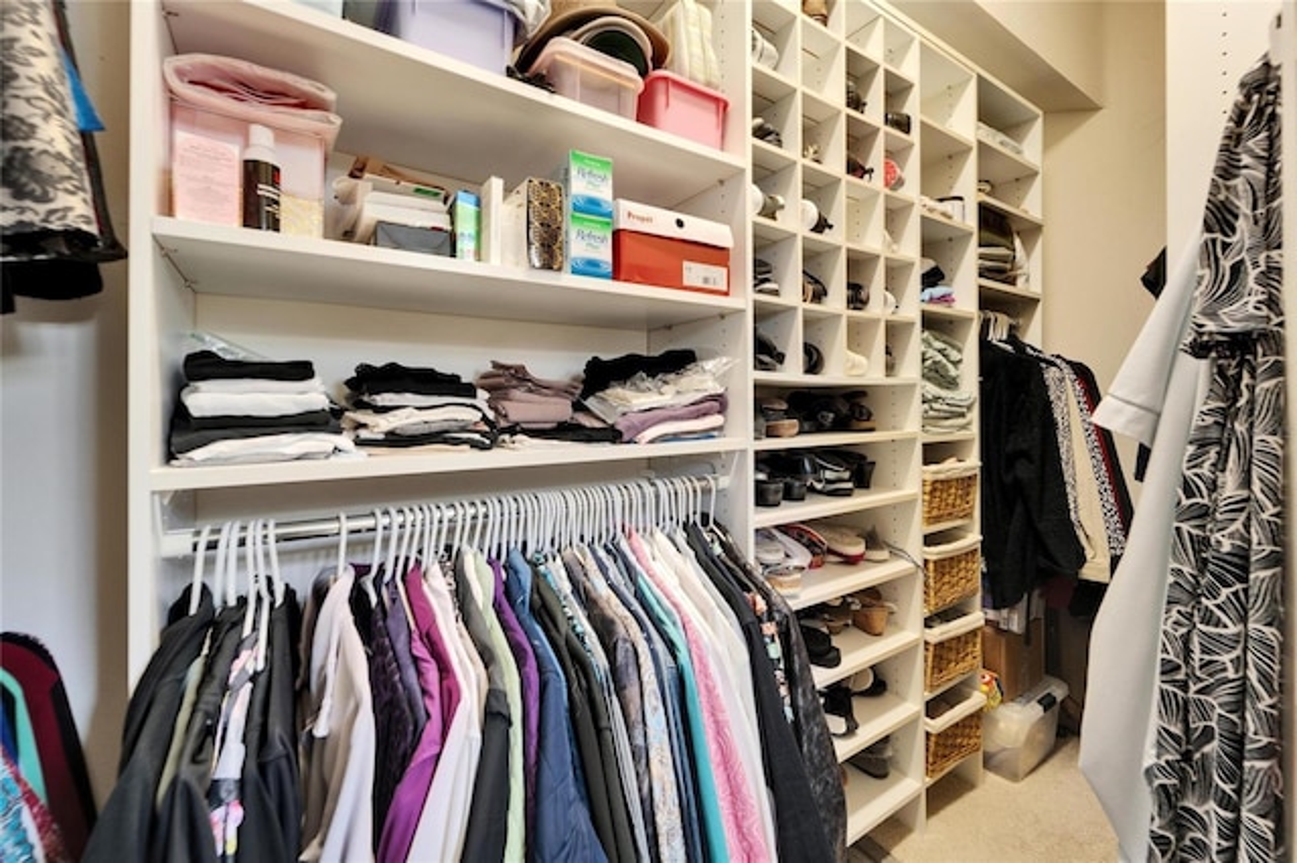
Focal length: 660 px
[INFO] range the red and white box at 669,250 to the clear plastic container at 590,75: 34.1 cm
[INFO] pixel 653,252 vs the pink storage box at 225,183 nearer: the pink storage box at 225,183
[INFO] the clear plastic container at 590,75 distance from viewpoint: 120.8 cm
